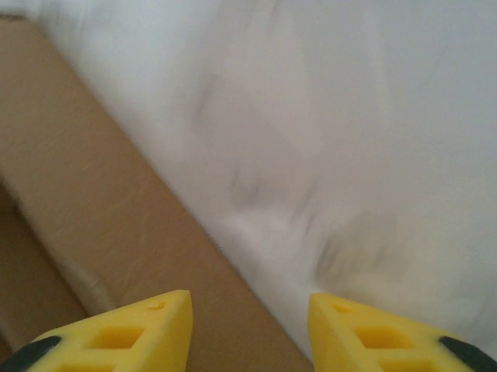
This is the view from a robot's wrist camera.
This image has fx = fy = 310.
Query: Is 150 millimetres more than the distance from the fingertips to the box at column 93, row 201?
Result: yes
